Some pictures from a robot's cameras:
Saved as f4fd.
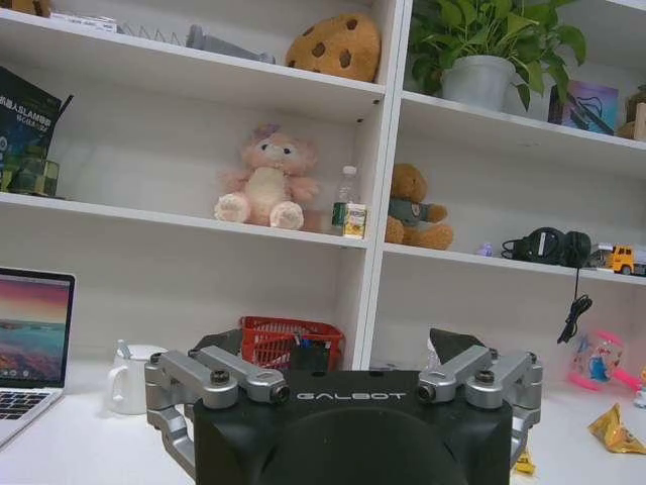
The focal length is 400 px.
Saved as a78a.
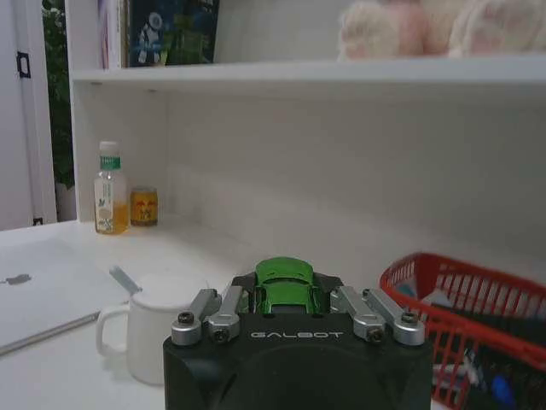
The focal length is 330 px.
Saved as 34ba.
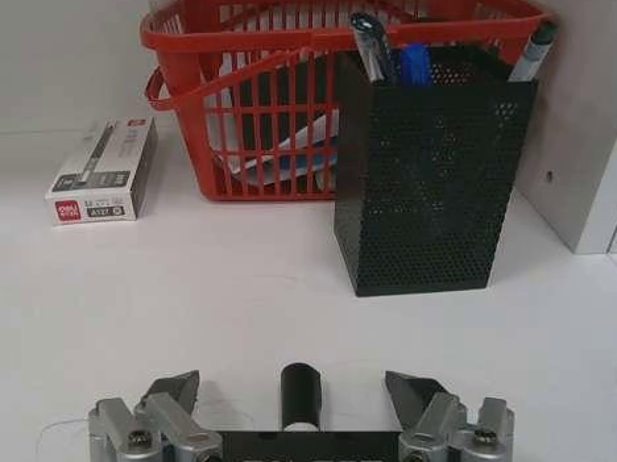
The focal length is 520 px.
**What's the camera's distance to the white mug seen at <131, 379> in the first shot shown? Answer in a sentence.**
The camera's distance to the white mug seen at <131, 379> in the first shot shown comes out to 25.6 inches.

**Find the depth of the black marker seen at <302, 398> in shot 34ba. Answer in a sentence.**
The depth at the black marker seen at <302, 398> in shot 34ba is 7.7 inches.

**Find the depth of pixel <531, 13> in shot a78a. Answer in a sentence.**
Along the camera's viewing axis, pixel <531, 13> in shot a78a is 9.1 inches out.

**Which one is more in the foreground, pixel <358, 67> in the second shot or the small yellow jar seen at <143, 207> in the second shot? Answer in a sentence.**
Measured from the camera, the closer of pixel <358, 67> in the second shot and the small yellow jar seen at <143, 207> in the second shot is pixel <358, 67> in the second shot.

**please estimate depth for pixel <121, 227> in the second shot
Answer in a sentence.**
Pixel <121, 227> in the second shot is at a depth of 30.1 inches.

